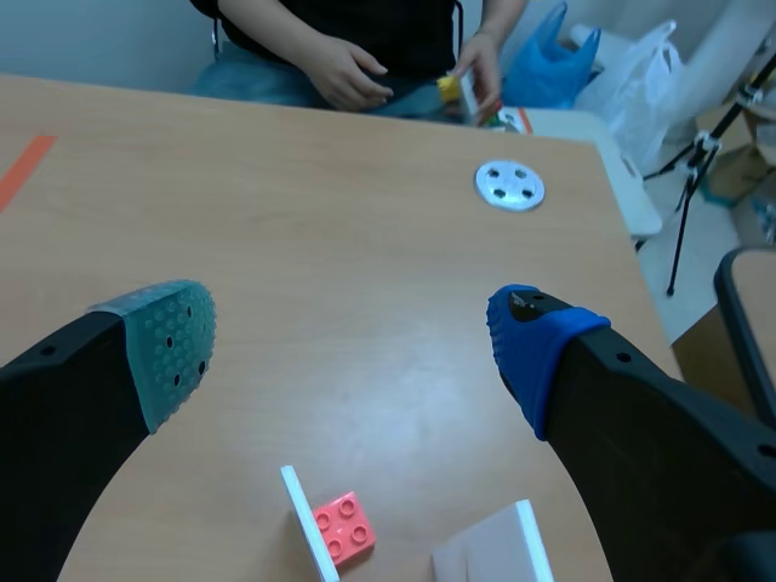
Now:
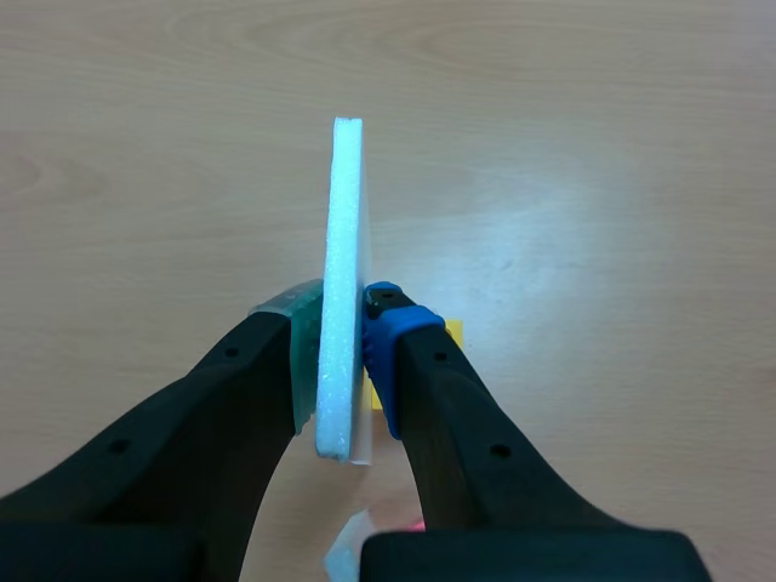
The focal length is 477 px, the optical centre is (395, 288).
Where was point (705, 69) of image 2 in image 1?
[520, 250]
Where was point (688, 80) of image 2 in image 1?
[510, 256]
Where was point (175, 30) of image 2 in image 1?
[204, 212]
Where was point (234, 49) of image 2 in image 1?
[240, 225]
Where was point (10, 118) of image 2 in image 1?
[99, 261]
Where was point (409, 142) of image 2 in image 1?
[343, 287]
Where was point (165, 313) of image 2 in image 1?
hidden
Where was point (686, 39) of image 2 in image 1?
[512, 232]
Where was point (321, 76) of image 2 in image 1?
[293, 245]
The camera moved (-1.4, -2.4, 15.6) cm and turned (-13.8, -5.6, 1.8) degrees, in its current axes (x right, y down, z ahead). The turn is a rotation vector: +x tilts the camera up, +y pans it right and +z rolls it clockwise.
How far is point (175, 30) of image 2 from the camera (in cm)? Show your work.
Match in image 1: (204, 212)
Lens distortion: small
Without the rotation = (204, 212) rotated by (13.8, 5.6, -1.8) degrees = (241, 98)
Disparity in y = 98 - 30 = 68 px
Pixels from centre = 98 - 288 = -190 px
Depth = (focal length * move down - pixels from centre * move ahead) / disparity = (477 * (-2.4) - (-190) * 15.6) / 68 = (-1144.8 - (-2964)) / 68 = 1819.2 / 68 = 26.8 cm
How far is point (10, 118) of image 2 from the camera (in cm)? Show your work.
Match in image 1: (99, 261)
Lens distortion: too large to triangulate
Depth: about 23.6 cm
